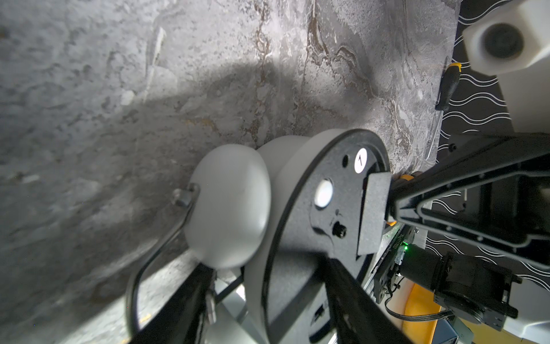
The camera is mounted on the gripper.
**The gripper should point straight at the sticker. How far must it move in each in-plane direction?**
About 4.6 centimeters to the right and 4.8 centimeters up.

